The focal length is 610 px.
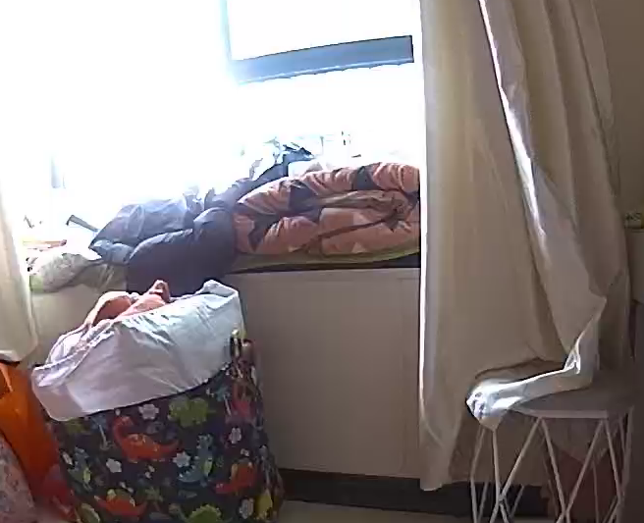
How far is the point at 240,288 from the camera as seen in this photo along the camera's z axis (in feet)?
5.265

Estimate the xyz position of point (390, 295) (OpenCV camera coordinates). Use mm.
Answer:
(169, 82, 1491)

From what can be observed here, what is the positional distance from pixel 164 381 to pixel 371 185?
715mm

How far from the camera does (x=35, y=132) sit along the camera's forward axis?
2.240m

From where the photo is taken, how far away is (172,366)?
1.209 m

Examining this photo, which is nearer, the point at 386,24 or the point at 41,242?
the point at 41,242

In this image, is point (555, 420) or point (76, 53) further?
point (76, 53)

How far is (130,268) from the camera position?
1.664m

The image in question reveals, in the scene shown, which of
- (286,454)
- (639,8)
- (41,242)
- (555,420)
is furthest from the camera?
(41,242)

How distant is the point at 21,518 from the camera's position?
1.416 m

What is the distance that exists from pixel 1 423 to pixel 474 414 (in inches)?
50.64

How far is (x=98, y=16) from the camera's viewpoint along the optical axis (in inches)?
100.31

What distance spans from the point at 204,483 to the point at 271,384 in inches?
15.94

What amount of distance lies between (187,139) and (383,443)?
1.483 meters

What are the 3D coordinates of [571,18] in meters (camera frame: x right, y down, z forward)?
(0.551, -0.549, 1.162)

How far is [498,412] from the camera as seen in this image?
110.9cm

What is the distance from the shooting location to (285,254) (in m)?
1.585

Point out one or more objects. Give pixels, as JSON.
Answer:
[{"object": "white wire-frame stool", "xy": [551, 489]}]
